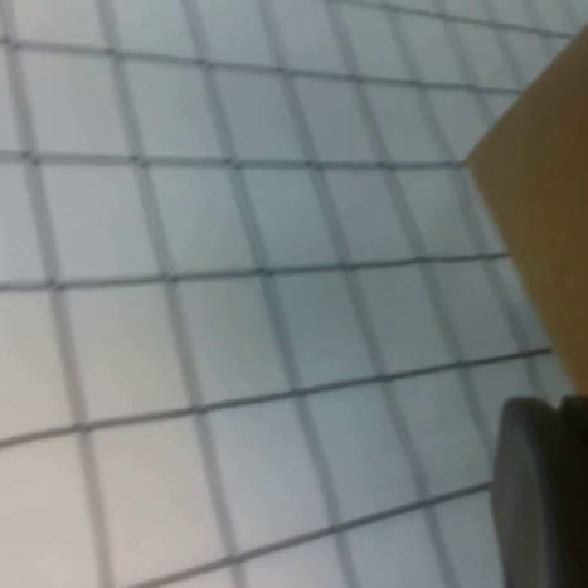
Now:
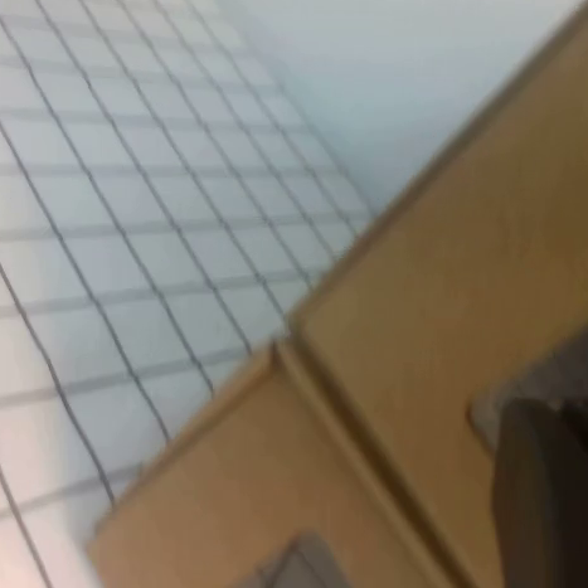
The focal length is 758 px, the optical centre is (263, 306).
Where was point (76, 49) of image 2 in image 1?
out of view
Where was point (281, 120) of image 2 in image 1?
out of view
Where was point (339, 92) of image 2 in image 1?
out of view
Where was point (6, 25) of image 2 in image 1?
out of view
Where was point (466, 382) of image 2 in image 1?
out of view
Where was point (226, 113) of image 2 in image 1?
out of view
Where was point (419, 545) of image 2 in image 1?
out of view
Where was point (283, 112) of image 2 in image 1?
out of view
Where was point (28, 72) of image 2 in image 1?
out of view
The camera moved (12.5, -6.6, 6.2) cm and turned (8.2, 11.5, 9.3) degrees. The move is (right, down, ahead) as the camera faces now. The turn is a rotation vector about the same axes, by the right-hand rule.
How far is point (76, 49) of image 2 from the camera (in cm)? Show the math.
Match in image 1: out of view, so can't triangulate
Depth ≈ 58.2 cm
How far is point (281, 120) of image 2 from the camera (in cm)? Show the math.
Match in image 1: out of view, so can't triangulate
Depth ≈ 67.4 cm
